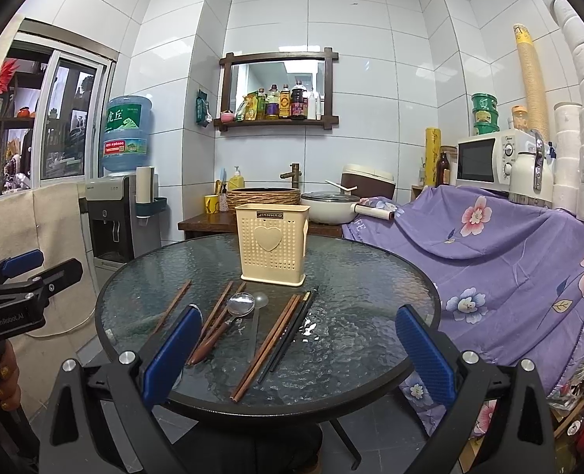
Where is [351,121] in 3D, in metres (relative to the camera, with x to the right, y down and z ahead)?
(0.375, -0.732, 1.358)

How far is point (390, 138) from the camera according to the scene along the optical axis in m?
1.356

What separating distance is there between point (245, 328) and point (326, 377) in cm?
14.9

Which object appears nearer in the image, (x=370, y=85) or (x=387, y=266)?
(x=387, y=266)

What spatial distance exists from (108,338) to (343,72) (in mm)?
1709

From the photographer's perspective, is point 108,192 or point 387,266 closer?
point 387,266

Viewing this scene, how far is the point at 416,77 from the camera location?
1213 mm

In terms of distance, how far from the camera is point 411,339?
0.092 m

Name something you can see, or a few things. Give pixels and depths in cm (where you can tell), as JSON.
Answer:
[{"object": "purple floral cloth", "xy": [512, 258]}, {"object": "cream utensil holder", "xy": [273, 244], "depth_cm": 47.7}, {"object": "single brown chopstick", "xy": [172, 306], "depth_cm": 38.2}, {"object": "round glass table", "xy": [356, 281]}, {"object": "microwave", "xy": [488, 160], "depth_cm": 71.7}, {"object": "metal spoon", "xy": [257, 313], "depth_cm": 38.8}]

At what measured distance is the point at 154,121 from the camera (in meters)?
1.069

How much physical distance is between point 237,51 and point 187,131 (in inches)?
30.95

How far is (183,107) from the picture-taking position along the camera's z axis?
3.412 feet

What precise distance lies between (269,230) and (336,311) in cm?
20.0

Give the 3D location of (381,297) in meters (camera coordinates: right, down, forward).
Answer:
(0.176, 0.119, 0.442)

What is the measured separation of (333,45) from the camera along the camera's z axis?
4.023ft

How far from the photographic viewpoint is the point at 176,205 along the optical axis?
1171 mm

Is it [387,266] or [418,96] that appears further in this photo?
[418,96]

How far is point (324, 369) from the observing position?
0.860 ft
